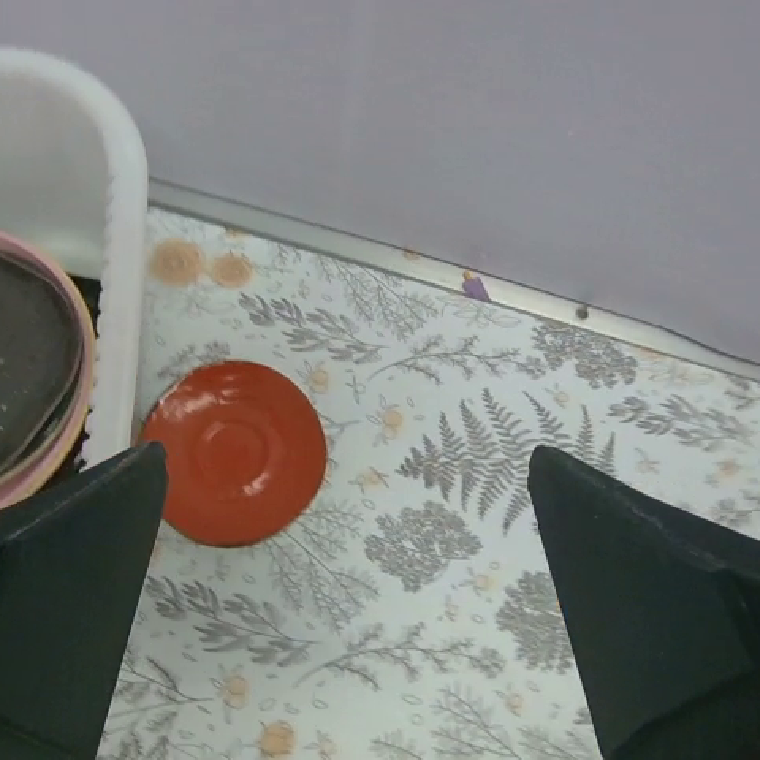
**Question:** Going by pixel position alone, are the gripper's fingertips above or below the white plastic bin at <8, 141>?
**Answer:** below

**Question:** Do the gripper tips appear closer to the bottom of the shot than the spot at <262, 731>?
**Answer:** no

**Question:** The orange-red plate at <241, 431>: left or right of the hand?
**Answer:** left

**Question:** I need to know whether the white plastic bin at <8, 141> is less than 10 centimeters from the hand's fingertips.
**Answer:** no

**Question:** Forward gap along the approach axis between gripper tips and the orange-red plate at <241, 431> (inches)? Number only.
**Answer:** 6.1

